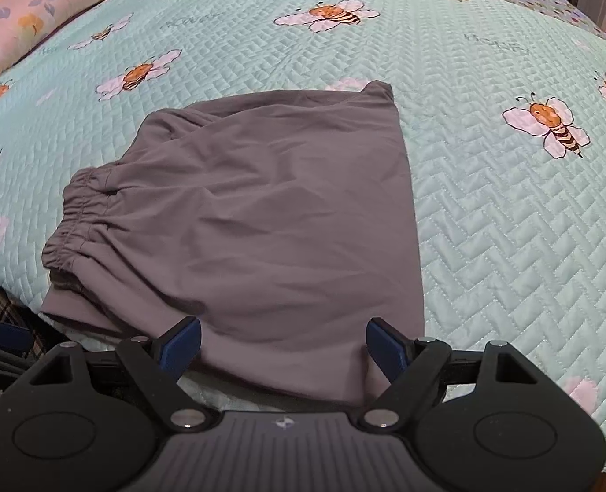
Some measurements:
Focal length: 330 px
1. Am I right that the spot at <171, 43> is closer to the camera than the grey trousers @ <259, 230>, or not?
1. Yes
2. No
2
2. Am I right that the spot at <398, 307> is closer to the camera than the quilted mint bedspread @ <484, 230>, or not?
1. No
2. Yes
2
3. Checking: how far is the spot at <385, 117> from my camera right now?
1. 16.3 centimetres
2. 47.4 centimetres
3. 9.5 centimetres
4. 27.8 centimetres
4
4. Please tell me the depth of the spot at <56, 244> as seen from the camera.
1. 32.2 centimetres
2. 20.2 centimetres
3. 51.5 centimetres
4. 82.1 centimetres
2
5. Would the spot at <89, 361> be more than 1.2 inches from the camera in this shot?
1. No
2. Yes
2
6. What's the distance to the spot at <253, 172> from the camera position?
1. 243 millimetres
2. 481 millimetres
1
